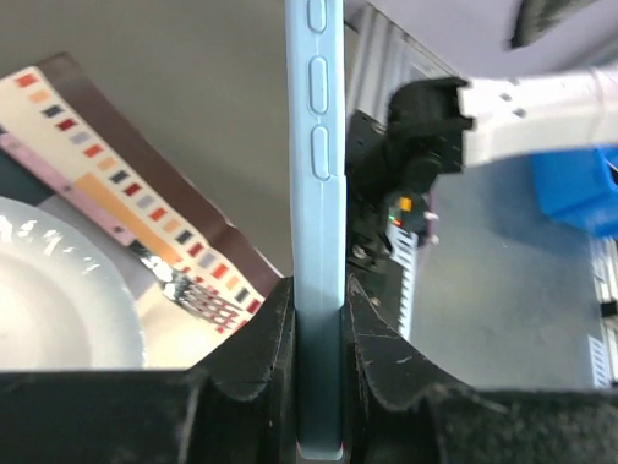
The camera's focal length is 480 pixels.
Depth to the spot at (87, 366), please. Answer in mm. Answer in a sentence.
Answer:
The spot at (87, 366) has a depth from the camera of 299 mm.
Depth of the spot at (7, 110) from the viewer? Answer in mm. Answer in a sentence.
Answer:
The estimated depth of the spot at (7, 110) from the camera is 353 mm.
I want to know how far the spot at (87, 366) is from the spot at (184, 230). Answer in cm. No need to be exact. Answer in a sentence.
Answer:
Going straight from the spot at (87, 366) to the spot at (184, 230) covers 13 cm.
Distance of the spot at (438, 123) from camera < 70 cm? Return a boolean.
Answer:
True
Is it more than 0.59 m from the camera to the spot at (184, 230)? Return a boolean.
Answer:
False
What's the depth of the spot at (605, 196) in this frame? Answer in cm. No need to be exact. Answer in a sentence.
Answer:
The distance from the camera to the spot at (605, 196) is 66 cm.
